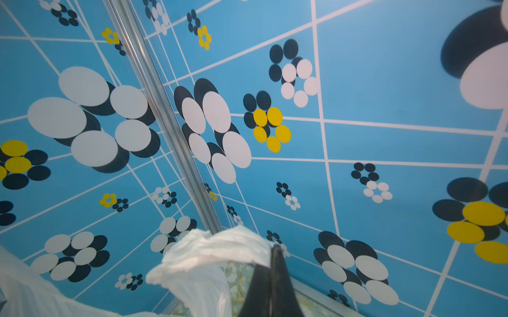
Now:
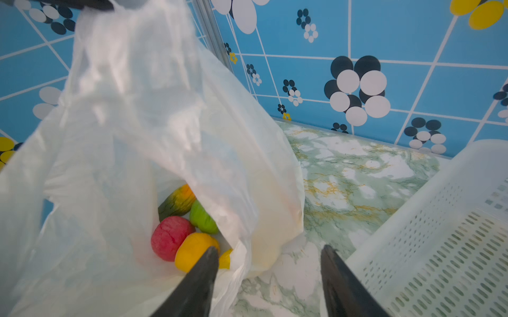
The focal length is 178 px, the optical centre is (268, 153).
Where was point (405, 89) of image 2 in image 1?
[414, 288]
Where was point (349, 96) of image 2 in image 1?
[345, 270]
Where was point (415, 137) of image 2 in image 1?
out of view
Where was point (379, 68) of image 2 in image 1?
[376, 257]
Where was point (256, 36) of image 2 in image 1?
[235, 186]
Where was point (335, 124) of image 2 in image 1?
[332, 291]
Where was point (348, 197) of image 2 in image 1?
out of view
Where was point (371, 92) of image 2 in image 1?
[371, 275]
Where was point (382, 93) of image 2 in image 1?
[386, 282]
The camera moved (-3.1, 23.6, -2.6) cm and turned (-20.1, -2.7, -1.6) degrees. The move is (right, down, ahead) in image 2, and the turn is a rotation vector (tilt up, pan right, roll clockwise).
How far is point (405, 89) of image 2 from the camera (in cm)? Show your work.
Same point in image 1: (414, 288)
Lens distortion: small, but non-square pixels can throw off triangulation
Estimated depth ≈ 37.6 cm
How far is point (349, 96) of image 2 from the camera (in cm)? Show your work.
Same point in image 1: (345, 270)
Lens distortion: small, but non-square pixels can throw off triangulation
Estimated depth ≈ 45.9 cm
